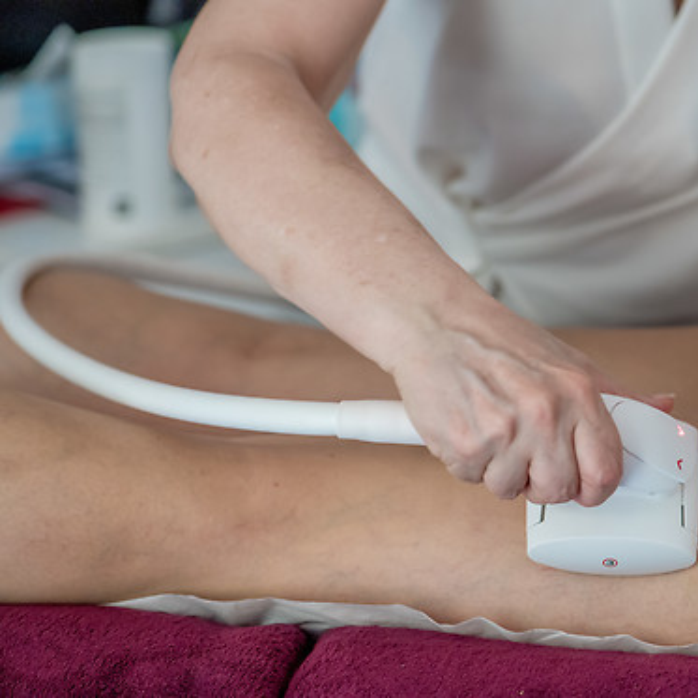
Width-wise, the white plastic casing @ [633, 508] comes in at 3.2 inches.
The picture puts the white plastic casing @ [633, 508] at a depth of 32.0 inches.
